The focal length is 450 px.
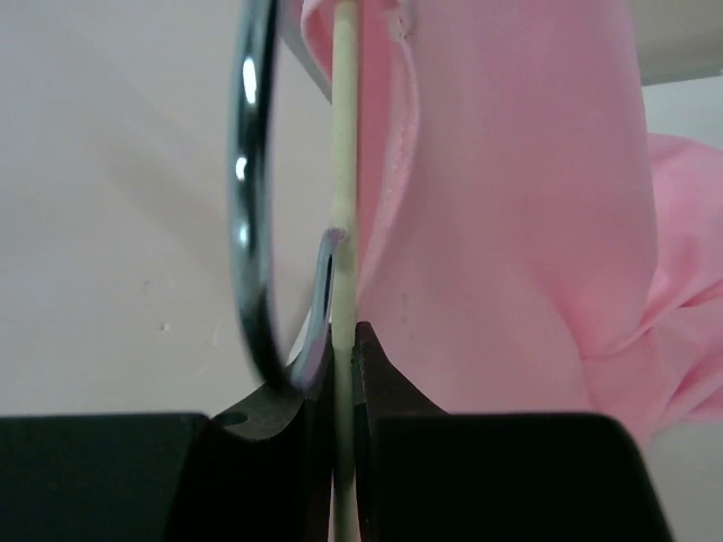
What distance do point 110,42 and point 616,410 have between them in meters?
0.51

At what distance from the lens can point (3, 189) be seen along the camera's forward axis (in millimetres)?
344

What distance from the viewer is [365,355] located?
0.11 meters

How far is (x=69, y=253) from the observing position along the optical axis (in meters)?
0.38

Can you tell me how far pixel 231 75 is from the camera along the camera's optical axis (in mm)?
476

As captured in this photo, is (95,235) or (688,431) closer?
(688,431)

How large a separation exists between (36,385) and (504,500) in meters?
0.46

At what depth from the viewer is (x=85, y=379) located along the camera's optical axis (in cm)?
40.4

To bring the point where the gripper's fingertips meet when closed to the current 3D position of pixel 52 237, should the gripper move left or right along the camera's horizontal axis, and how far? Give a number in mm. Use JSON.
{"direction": "left", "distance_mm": 257}

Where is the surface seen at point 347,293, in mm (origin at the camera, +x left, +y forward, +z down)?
(5, 125, 5)

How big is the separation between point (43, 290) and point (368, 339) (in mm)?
365

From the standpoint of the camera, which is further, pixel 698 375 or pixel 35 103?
pixel 35 103

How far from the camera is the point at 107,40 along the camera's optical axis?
384mm

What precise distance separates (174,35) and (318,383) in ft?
1.48

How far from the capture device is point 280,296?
1.838 ft

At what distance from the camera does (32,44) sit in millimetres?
346

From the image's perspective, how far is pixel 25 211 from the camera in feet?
1.17

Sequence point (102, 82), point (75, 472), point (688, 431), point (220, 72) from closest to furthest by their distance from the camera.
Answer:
point (75, 472)
point (688, 431)
point (102, 82)
point (220, 72)

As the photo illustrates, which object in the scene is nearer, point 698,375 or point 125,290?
point 698,375

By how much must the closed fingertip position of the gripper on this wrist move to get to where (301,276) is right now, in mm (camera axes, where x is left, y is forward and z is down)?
(76, 433, -17)

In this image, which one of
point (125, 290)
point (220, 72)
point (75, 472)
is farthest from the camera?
point (220, 72)

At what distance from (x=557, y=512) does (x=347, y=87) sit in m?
0.12

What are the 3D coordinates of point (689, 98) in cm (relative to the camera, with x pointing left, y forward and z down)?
(-32.3, 43.7, -17.4)

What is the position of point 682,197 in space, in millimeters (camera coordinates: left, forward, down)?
(-280, 388, -68)

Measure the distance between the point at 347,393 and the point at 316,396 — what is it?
0.070ft

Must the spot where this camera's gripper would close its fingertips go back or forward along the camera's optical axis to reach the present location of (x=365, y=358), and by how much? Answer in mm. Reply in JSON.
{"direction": "back", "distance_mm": 40}

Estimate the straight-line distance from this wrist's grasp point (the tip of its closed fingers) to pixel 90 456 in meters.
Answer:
0.12
